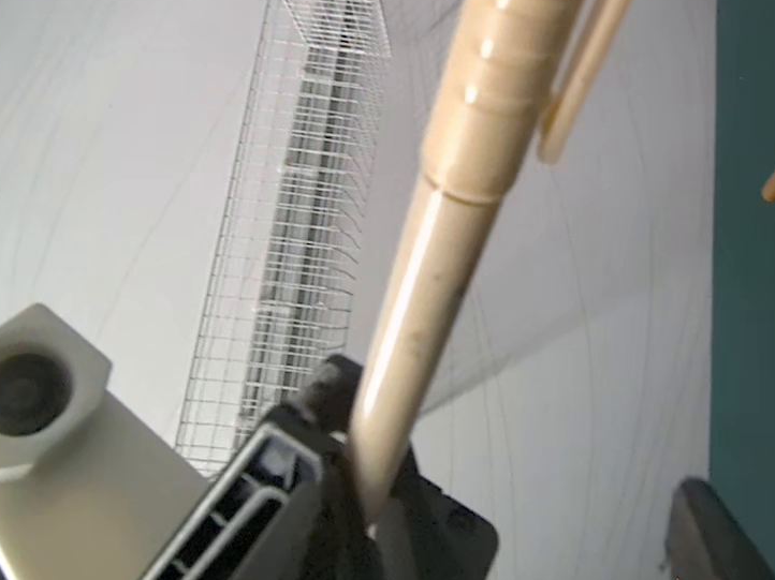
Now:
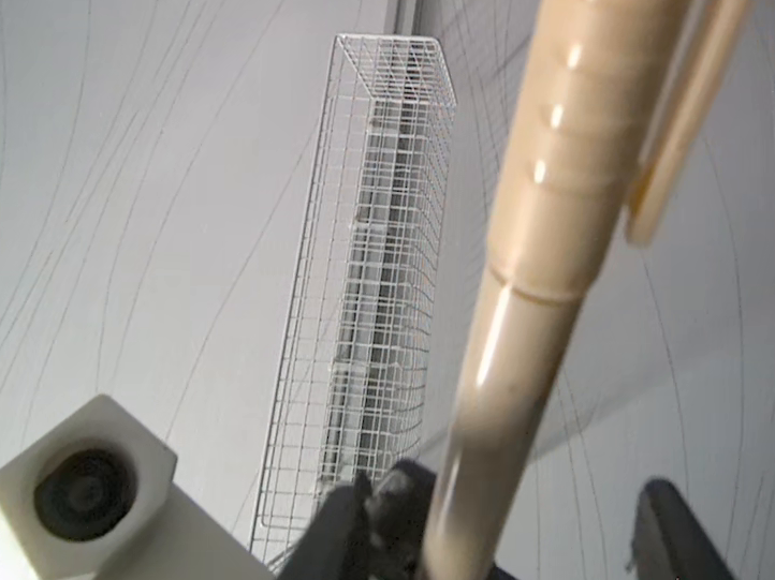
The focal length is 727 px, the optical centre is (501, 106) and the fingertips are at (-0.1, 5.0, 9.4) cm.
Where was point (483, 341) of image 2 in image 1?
[414, 241]
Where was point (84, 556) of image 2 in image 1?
[21, 449]
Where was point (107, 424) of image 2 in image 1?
[43, 330]
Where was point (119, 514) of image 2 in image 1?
[54, 413]
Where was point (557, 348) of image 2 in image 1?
[477, 244]
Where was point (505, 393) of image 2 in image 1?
[430, 283]
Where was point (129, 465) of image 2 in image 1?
[64, 370]
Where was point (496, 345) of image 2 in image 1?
[426, 242]
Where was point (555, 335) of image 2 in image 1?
[476, 232]
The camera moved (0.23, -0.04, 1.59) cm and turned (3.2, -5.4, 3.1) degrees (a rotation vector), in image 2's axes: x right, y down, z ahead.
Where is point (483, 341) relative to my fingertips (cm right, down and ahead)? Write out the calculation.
In image 1: (414, 241)
Lens distortion: small, but non-square pixels can throw off triangulation
Depth by eye ~ 8.1 cm
Right of the camera = (x - centre x) * depth / focal length = (483 - 501) * 8.1 / 727 = -0.2 cm
Down from the camera = (y - centre y) * depth / focal length = (341 - 106) * 8.1 / 727 = 2.6 cm
From the fingertips = (right, down, depth) - fingertips = (-0.2, 2.6, 8.1) - (-0.1, 5.0, 9.4) = (-0.1, -2.4, -1.3) cm
Is that point where the fingertips would close? no
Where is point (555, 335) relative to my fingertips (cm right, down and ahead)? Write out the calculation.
In image 1: (476, 232)
Lens distortion: small, but non-square pixels can throw off triangulation
Depth by eye ~ 7.9 cm
Right of the camera ~ 0.6 cm
Down from the camera ~ 2.3 cm
From the fingertips = (right, down, depth) - fingertips = (0.6, 2.3, 7.9) - (-0.1, 5.0, 9.4) = (0.7, -2.7, -1.5) cm
Is that point where the fingertips would close? no
